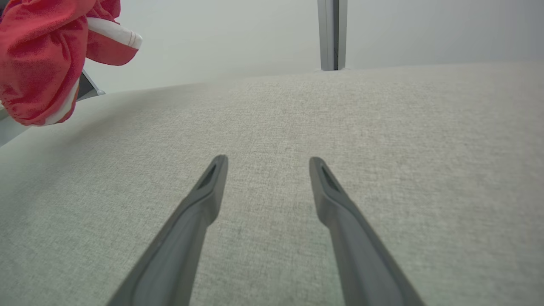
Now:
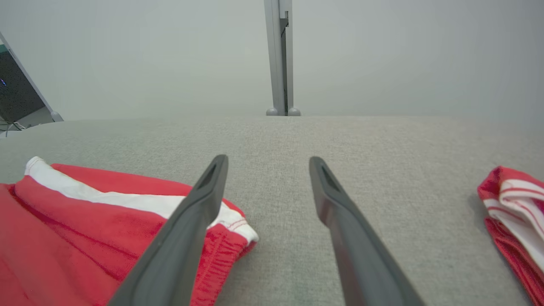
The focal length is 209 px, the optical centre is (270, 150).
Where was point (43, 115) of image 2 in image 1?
[92, 96]
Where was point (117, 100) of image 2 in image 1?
[156, 74]
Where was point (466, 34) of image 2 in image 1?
out of view
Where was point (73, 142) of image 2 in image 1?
[116, 110]
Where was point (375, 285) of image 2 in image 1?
on the gripper
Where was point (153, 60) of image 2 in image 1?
[188, 25]
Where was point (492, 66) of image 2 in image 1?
out of view
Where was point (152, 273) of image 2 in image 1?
on the gripper
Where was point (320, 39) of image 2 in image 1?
out of view
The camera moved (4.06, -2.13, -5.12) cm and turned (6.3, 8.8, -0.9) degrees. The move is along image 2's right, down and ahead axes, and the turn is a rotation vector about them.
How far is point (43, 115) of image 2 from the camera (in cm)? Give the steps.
Match in image 1: (92, 96)
Lens distortion: too large to triangulate
Depth ~ 137.0 cm
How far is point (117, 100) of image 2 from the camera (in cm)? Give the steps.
Match in image 1: (156, 74)
Lens distortion: small
Corrected for the turn = (156, 74) rotated by (-6.3, -8.8, 0.9) degrees = (117, 91)
Disparity in y = 91 - 100 = -9 px, too small to triangulate
Depth ~ 74.0 cm
